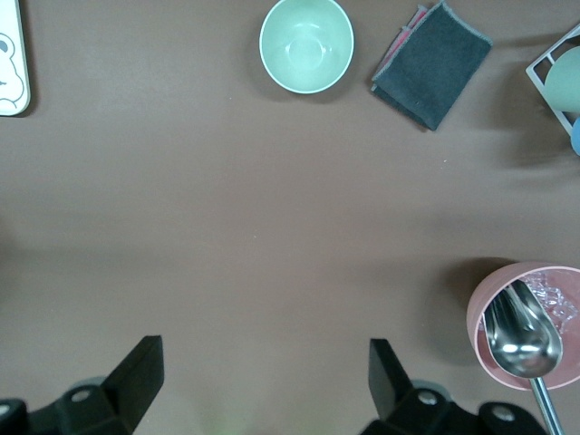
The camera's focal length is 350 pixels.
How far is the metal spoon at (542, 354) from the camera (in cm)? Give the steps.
True span: about 8.1 cm
Edge pixels: (514, 375), (561, 342)
Span in the image = sqrt((561 - 514)^2 + (375 - 342)^2) = 57 px
Depth = focal length * true span / span in the image = 350 * 8.1 / 57 = 49.7 cm
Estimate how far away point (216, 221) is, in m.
0.550
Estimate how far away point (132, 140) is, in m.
0.522
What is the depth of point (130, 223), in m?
0.552
